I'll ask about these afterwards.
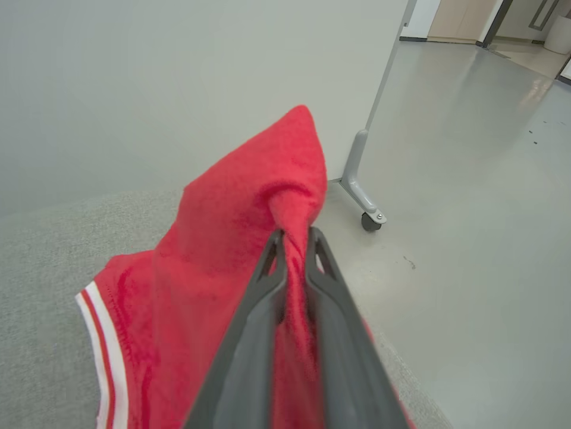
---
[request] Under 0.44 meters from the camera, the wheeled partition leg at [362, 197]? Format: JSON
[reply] {"answer": false}
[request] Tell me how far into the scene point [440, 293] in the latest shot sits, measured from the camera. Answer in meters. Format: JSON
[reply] {"answer_m": 0.78}
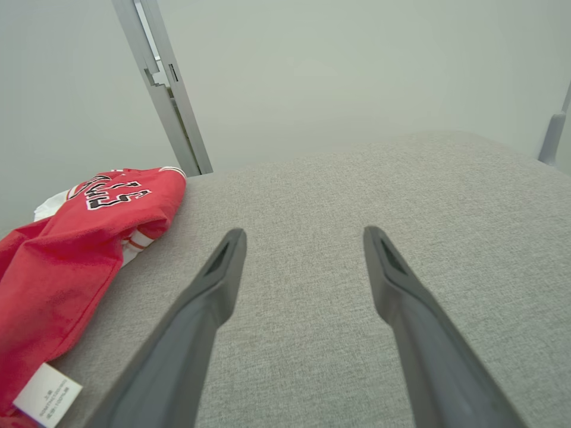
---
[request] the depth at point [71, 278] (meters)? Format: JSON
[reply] {"answer_m": 0.22}
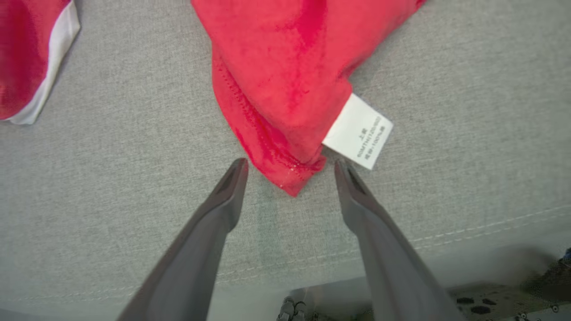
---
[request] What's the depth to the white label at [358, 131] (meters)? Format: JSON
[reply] {"answer_m": 0.10}
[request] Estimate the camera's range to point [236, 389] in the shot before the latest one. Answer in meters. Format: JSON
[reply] {"answer_m": 0.18}
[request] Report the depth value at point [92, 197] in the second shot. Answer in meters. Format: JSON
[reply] {"answer_m": 0.31}
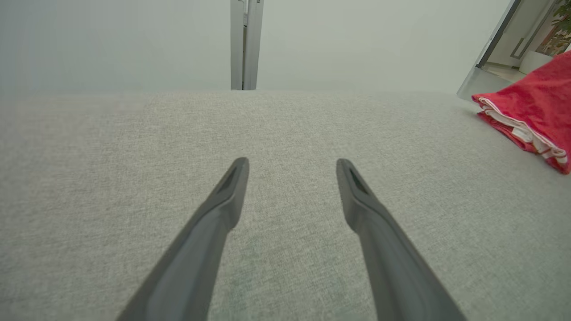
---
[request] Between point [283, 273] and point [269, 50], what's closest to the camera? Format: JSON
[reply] {"answer": "point [283, 273]"}
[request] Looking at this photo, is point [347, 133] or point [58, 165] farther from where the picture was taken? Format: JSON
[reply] {"answer": "point [347, 133]"}
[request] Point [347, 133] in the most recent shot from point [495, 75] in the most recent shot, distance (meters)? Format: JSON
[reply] {"answer_m": 4.31}
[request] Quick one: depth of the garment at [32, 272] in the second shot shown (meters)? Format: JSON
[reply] {"answer_m": 0.21}
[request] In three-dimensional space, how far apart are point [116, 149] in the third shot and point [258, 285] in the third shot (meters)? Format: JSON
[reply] {"answer_m": 0.13}
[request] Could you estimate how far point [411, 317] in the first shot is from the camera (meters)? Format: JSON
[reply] {"answer_m": 0.72}
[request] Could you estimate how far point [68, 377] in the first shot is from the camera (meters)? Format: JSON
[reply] {"answer_m": 0.19}
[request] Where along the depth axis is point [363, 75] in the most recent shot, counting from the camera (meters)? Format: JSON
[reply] {"answer_m": 0.76}
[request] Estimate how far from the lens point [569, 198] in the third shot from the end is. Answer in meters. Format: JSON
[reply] {"answer_m": 0.28}
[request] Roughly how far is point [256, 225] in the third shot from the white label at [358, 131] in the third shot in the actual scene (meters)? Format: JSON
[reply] {"answer_m": 0.08}
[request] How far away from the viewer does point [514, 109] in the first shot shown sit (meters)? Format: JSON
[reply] {"answer_m": 1.88}
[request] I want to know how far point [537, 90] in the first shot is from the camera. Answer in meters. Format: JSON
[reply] {"answer_m": 2.29}
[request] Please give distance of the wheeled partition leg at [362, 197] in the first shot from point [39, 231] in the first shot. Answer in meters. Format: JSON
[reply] {"answer_m": 0.76}
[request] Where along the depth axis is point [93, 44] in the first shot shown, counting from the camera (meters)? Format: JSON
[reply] {"answer_m": 0.43}
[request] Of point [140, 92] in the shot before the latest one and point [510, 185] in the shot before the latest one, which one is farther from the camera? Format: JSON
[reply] {"answer": "point [140, 92] in the shot before the latest one"}
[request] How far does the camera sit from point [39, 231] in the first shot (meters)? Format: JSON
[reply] {"answer_m": 0.28}
